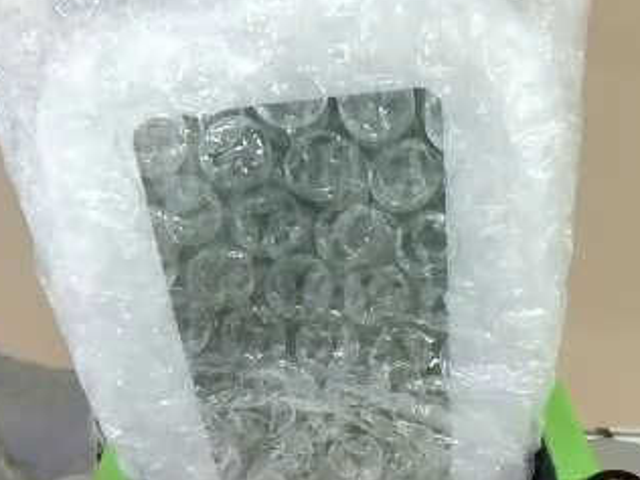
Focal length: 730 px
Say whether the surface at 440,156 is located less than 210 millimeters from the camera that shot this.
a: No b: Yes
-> b
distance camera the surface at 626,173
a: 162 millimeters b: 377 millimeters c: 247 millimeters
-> b
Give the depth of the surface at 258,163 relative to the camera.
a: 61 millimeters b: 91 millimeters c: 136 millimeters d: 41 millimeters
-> b
